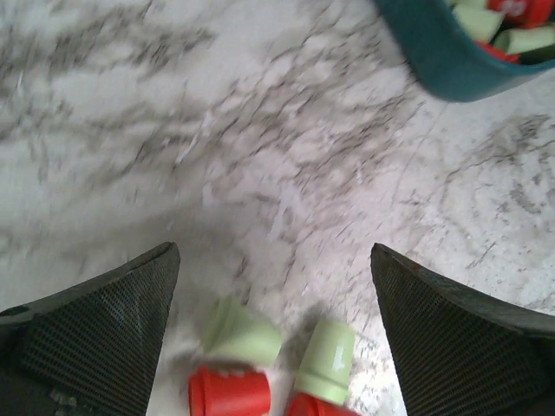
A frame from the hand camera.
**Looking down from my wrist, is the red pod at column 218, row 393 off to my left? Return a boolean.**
True

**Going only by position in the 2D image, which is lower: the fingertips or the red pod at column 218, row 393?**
The red pod at column 218, row 393

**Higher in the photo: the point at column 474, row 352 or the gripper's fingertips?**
The gripper's fingertips

